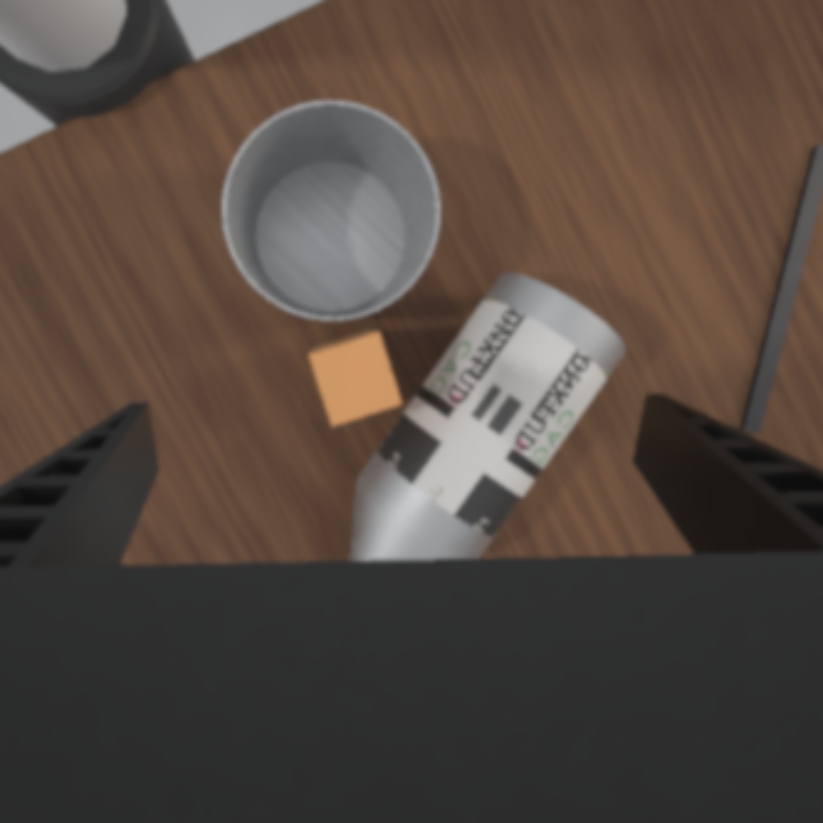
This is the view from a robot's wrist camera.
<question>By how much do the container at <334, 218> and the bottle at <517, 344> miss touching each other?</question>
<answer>3.4 cm.</answer>
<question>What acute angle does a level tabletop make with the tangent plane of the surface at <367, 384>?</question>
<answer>0°.</answer>
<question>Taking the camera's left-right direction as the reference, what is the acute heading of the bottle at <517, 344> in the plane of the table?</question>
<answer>54°.</answer>
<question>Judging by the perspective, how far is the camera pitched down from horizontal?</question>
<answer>79°.</answer>
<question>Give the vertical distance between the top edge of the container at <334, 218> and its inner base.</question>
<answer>6.5 cm.</answer>
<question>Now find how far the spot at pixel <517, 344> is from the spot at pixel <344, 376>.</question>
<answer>7.7 cm.</answer>
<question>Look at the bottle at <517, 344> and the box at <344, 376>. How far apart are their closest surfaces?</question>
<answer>1.2 cm.</answer>
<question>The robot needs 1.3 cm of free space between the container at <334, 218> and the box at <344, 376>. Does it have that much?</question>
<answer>No.</answer>
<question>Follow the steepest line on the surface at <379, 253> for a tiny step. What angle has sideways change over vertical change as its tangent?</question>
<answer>90°.</answer>
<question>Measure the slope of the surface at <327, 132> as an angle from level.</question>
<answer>87°.</answer>
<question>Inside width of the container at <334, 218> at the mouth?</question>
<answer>8.2 cm.</answer>
